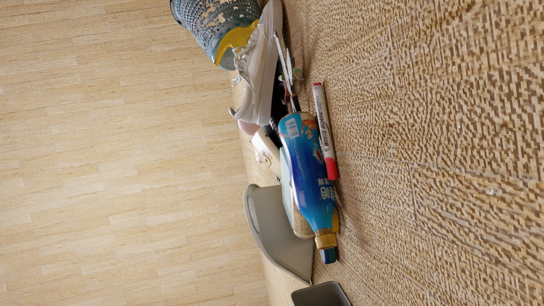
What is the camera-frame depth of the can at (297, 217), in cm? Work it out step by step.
Edge pixels: (291, 190), (314, 237)
Actual span across the view: about 9.5 cm
Span in the image = sqrt((314 - 291)^2 + (237 - 190)^2) = 52 px
Focal length: about 390 px
Depth = focal length * actual span / span in the image = 390 * 9.5 / 52 = 71.2 cm
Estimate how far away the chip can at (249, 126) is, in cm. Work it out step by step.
Edge pixels: (245, 86), (258, 162)
Actual span across the view: about 21.9 cm
Span in the image = sqrt((258 - 245)^2 + (162 - 86)^2) = 77 px
Depth = focal length * actual span / span in the image = 390 * 21.9 / 77 = 110.9 cm
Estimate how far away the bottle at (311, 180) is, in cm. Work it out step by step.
Edge pixels: (293, 112), (328, 248)
Actual span across the view: about 22.1 cm
Span in the image = sqrt((328 - 293)^2 + (248 - 112)^2) = 140 px
Depth = focal length * actual span / span in the image = 390 * 22.1 / 140 = 61.6 cm
